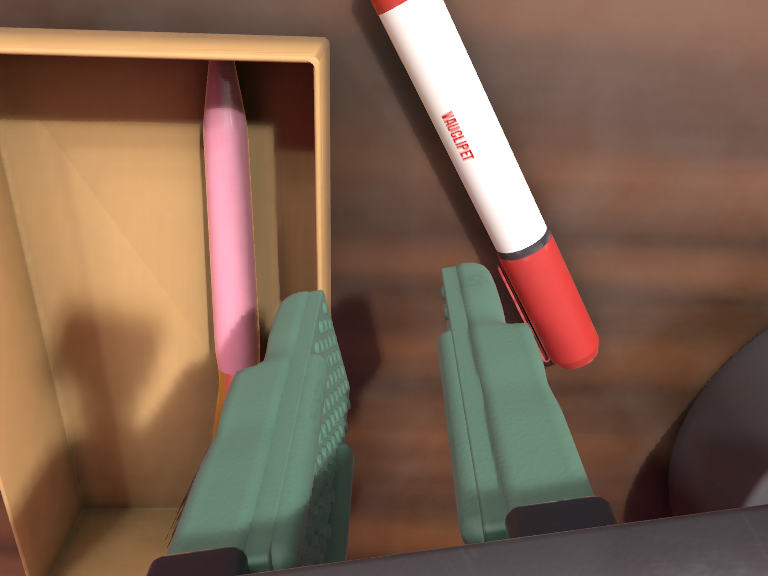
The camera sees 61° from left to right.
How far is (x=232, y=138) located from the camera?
7.20 inches

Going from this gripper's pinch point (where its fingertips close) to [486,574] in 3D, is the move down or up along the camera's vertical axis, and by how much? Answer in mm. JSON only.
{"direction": "down", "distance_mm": 17}

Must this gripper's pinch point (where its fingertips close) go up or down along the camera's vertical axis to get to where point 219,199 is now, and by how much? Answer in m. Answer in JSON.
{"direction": "up", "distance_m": 0.035}

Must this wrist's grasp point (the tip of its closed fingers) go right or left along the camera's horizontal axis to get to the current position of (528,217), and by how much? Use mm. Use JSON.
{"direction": "right", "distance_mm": 41}

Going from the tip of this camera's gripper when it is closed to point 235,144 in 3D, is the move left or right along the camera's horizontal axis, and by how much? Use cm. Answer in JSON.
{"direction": "left", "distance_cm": 4.4}

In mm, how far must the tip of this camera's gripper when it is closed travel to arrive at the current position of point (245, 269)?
65

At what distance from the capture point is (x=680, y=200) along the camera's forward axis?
21.1 cm

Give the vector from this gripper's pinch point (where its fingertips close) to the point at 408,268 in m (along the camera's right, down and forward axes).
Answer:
(0.006, -0.016, 0.066)

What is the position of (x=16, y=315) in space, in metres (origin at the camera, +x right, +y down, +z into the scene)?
(-0.116, 0.009, 0.208)

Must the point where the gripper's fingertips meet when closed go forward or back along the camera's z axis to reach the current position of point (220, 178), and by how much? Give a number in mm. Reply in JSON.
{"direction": "forward", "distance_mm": 33}

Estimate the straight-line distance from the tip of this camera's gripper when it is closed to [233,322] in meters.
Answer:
0.069

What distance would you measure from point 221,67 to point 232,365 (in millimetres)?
90

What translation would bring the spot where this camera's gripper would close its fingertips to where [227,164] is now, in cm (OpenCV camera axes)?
(-4.6, -4.5, 3.2)

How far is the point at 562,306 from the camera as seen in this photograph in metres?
0.207

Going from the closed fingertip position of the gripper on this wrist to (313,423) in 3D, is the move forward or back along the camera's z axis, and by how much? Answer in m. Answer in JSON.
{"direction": "back", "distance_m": 0.047}

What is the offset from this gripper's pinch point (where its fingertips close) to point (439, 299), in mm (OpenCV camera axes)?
(17, -6, 72)

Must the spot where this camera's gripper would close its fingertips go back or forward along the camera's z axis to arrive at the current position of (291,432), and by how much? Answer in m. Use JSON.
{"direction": "back", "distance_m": 0.050}

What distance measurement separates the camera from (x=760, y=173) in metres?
0.207
